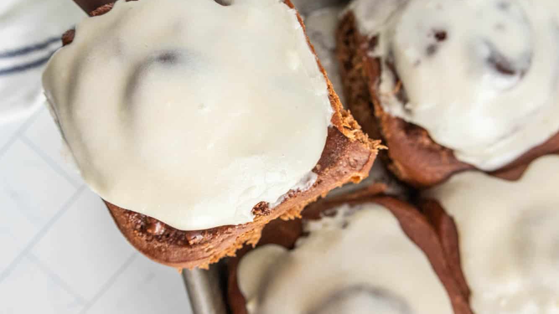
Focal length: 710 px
Q1. The cinnamon roll @ [201, 113] or the spot at pixel [354, 290]: which one is nearer the camera?
A1. The cinnamon roll @ [201, 113], I think.

Q2. I want the depth gap: how far behind the spot at pixel [97, 66] is the spot at pixel [390, 128]? Round it.
A2. Just about 0.08 m.

Q3. Depth of the spot at pixel [558, 1] from the viewer? Round it.
A3. Estimated at 0.27 m.

Q4. If you stretched a string from the cinnamon roll @ [201, 113] straight to the spot at pixel [354, 290], how long would it be? Round it.
A4. Roughly 0.10 m in a straight line.

Q5. I need the actual distance from the spot at pixel [97, 66] to the spot at pixel [390, 128], not the on-screen one. Round it.
A5. About 0.12 m.

